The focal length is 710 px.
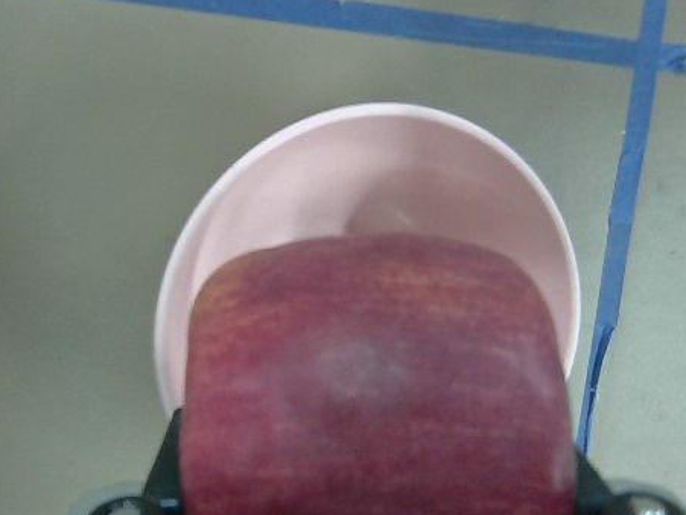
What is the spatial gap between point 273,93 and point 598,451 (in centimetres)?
18.8

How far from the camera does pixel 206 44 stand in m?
0.219

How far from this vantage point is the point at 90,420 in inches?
8.92

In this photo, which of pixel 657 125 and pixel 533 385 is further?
pixel 657 125

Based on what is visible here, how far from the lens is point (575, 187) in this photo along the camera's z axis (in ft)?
0.863

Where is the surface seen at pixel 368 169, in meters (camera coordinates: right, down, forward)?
(0.007, -0.026, 0.210)

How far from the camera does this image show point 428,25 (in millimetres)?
238

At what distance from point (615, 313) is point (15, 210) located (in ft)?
0.708

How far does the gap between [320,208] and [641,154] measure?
131mm

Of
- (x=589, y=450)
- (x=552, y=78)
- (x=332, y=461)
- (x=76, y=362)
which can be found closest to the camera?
(x=332, y=461)

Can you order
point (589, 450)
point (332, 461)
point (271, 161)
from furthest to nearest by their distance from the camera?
1. point (589, 450)
2. point (271, 161)
3. point (332, 461)

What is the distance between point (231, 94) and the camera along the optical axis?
0.223 metres

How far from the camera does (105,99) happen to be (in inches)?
8.39

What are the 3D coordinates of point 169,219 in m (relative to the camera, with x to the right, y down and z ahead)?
(-0.055, -0.012, 0.224)

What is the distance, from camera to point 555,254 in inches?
7.96

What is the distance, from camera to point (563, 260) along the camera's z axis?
0.211 metres

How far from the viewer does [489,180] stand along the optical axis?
0.682 ft

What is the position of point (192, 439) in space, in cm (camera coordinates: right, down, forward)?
(-2.4, 2.9, 11.1)

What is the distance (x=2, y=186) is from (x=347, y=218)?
104 mm

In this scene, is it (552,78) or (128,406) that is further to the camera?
(552,78)

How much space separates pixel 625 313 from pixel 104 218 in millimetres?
195

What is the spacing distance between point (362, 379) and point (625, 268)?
0.196m

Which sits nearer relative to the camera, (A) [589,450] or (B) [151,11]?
(B) [151,11]
